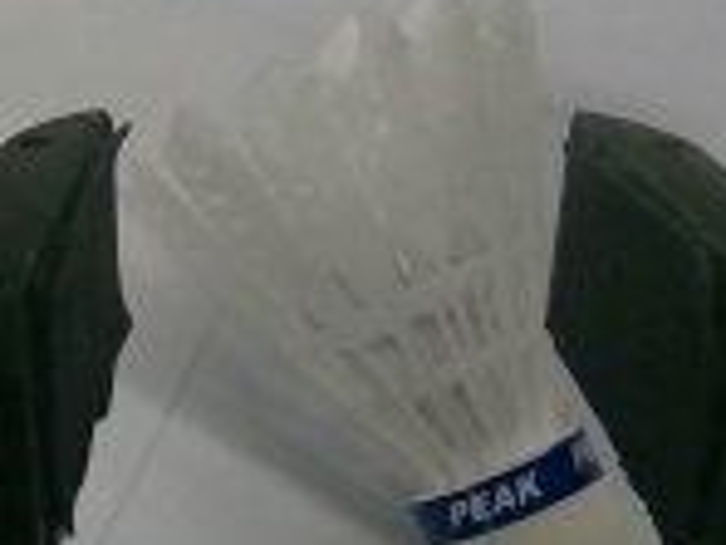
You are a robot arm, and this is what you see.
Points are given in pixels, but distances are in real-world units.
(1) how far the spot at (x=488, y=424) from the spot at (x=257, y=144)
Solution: Approximately 4.6 cm.
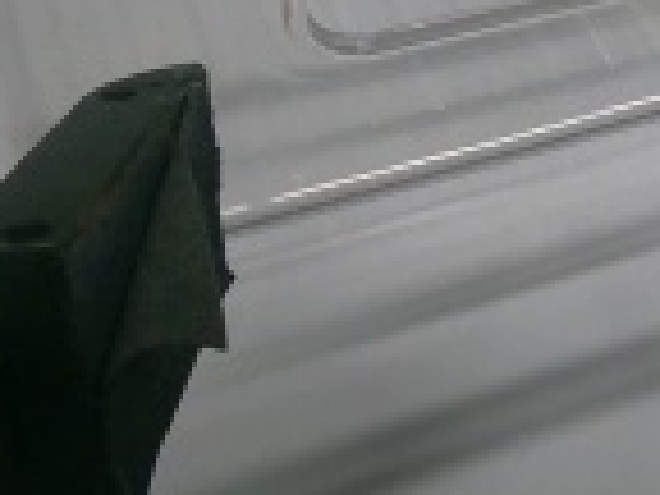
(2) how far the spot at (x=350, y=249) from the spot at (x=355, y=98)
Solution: Approximately 2.6 cm.
